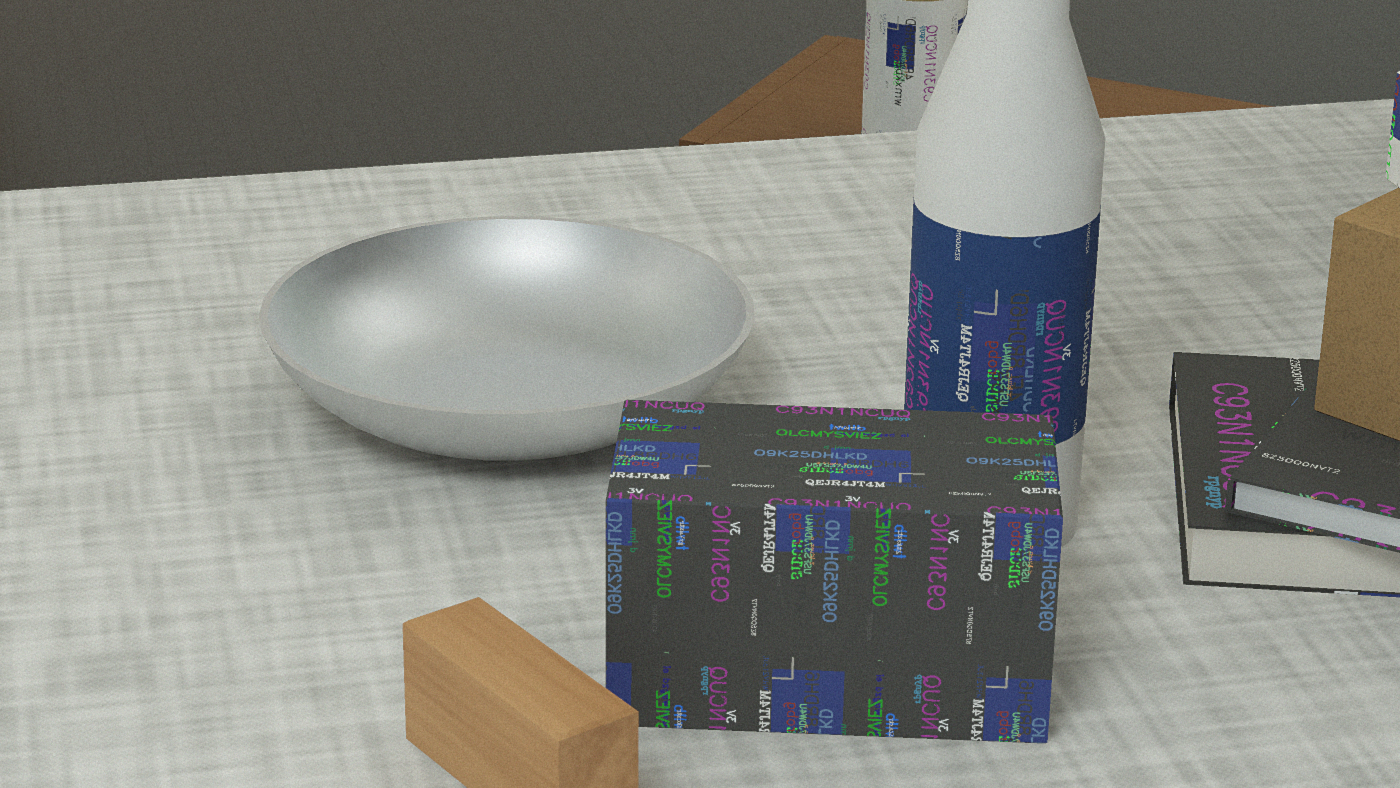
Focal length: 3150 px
how much deeper in the frame is the bowl at (x=504, y=332) than point (x=651, y=542)
(Unit: cm) Answer: approx. 27 centimeters
From this vantage point, how far off is the box at (x=833, y=570)? (Unit: cm) Answer: approx. 91 centimeters
What's the camera's distance to point (x=1019, y=149)? (Unit: cm) Answer: approx. 98 centimeters
what's the real distance the bowl at (x=504, y=332) to the block at (x=510, y=706)
(Unit: cm) Answer: approx. 33 centimeters
In this picture, how far from the camera is the block at (x=510, y=706)? (Unit: cm) Answer: approx. 87 centimeters
Does the camera see point (x=710, y=487) at a greater distance than point (x=431, y=446)? Return a boolean. Answer: false
Camera-to-point (x=320, y=402) range? (Unit: cm) Answer: approx. 108 centimeters
How far does the camera sit from point (x=1069, y=358)? (Unit: cm) Answer: approx. 101 centimeters
